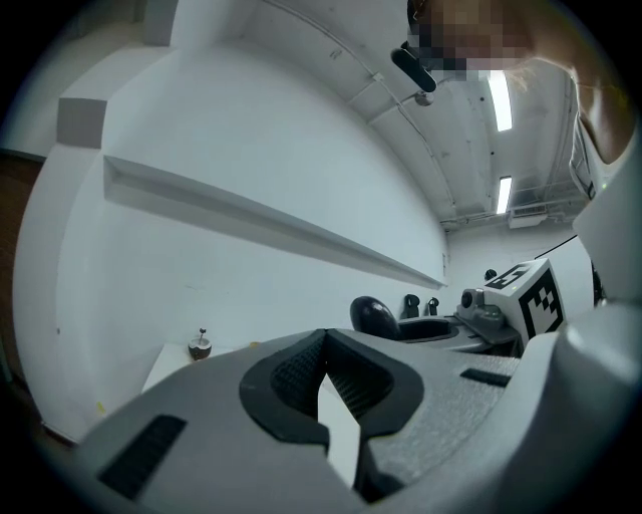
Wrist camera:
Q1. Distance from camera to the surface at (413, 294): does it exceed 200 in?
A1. No

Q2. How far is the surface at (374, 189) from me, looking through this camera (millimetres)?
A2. Maybe 1461 mm.

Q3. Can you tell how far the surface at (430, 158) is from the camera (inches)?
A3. Close to 73.1 in.

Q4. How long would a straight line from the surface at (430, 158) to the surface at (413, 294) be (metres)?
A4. Straight line: 2.224 m.

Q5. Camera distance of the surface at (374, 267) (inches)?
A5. 60.8 in, roughly.

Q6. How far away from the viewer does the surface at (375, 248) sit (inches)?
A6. Roughly 52.5 in.

